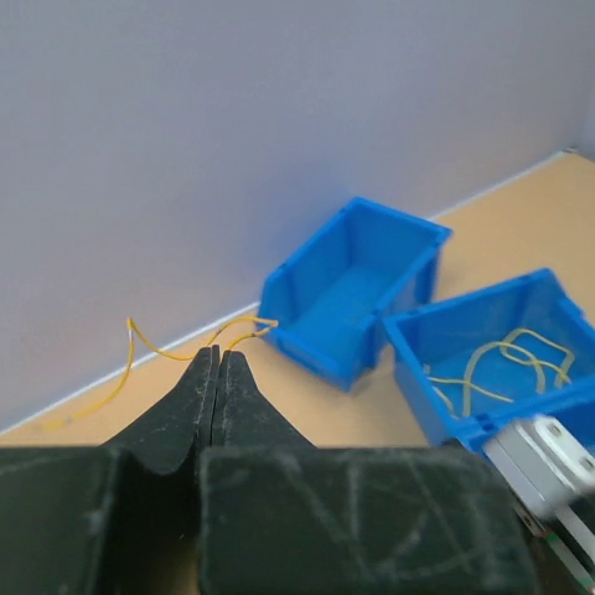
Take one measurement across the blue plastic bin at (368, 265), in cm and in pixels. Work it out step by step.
Real span ≈ 25.0 cm
Edges: (291, 357), (410, 215)
Apparent span = √((410 - 291)² + (357 - 215)²) = 185 px
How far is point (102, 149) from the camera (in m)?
0.510
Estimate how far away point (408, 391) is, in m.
0.571
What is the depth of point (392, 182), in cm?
72.4
